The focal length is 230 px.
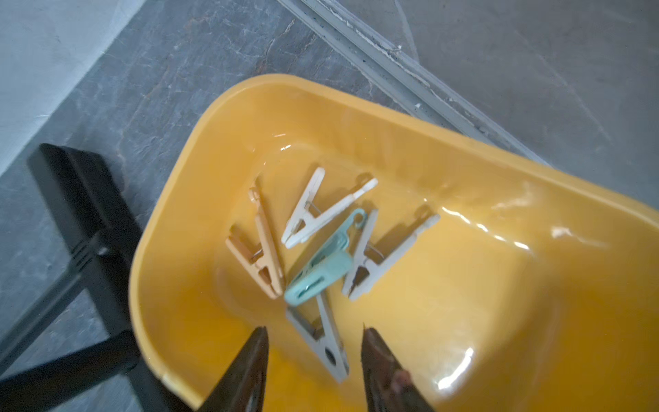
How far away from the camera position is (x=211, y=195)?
16.2 cm

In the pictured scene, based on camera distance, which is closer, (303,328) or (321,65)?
(303,328)

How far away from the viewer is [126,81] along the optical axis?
0.25m

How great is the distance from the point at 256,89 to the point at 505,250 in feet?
0.59

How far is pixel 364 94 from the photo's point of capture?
18.4 centimetres

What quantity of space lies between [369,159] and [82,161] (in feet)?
0.87

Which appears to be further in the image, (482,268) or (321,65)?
(321,65)

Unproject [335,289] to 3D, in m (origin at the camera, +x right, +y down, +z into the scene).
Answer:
(0.013, 0.056, 0.165)

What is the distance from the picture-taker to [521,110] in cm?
16.9

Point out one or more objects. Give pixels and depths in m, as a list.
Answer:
- grey clothespin (324,342): 0.155 m
- yellow bin (463,285): 0.151 m

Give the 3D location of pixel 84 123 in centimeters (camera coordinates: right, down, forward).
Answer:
(-25.4, -8.4, 25.1)

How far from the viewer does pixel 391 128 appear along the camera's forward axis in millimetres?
118

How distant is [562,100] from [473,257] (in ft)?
0.35

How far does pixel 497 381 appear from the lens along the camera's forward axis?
13.9cm

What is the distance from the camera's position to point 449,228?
0.509ft

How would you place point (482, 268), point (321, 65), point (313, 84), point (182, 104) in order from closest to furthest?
point (313, 84) → point (482, 268) → point (321, 65) → point (182, 104)

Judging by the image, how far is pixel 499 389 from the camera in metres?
0.14

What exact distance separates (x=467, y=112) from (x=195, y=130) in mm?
214
